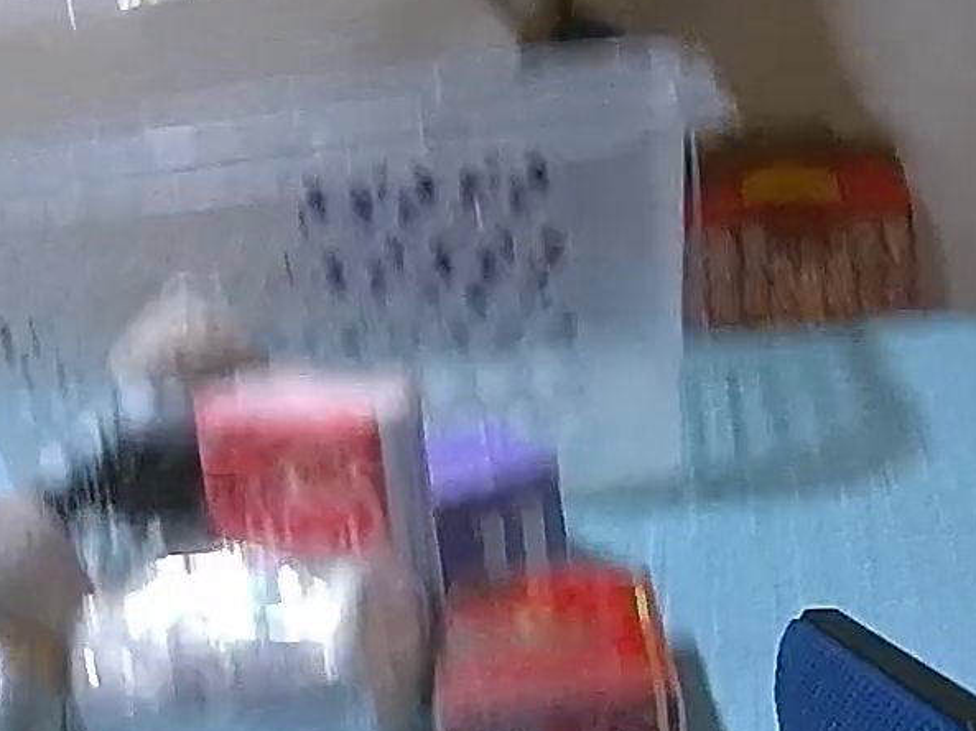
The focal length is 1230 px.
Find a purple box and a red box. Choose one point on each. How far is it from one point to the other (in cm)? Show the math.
Purple box: at (491, 478), depth ≈ 29.7 cm
Red box: at (555, 685), depth ≈ 22.7 cm
Offset across the image ≈ 3.3 cm
Depth offset = 29.7 - 22.7 = 7.0 cm
Total distance = √(offset across the image² + depth offset²) = √(3.3² + 7.0²) = 7.7 cm
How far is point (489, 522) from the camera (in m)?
0.295
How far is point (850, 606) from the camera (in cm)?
28.4
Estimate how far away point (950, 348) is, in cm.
44.8
